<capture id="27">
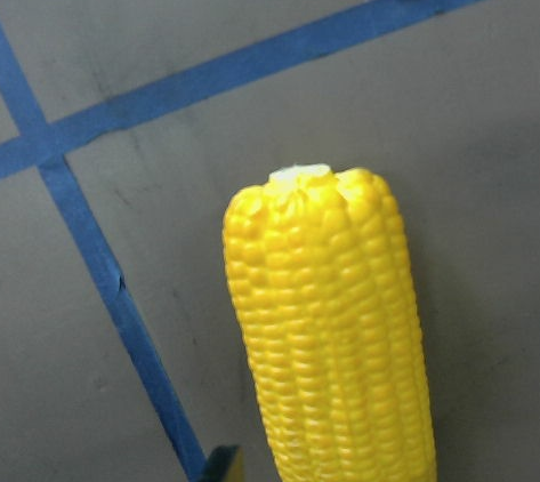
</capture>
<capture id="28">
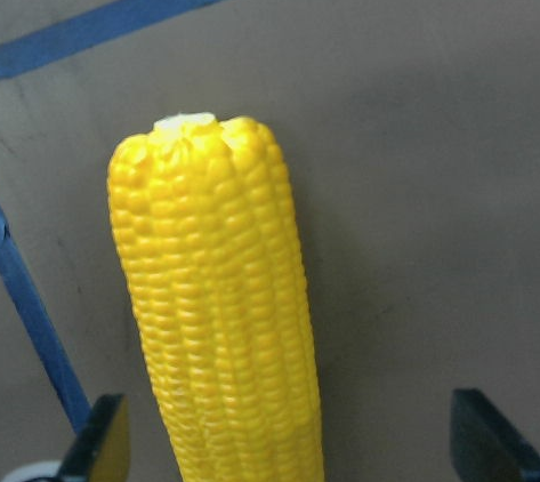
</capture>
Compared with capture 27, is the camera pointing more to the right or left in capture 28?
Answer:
right
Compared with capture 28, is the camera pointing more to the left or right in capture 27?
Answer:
left
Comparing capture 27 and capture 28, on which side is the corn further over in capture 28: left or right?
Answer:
left
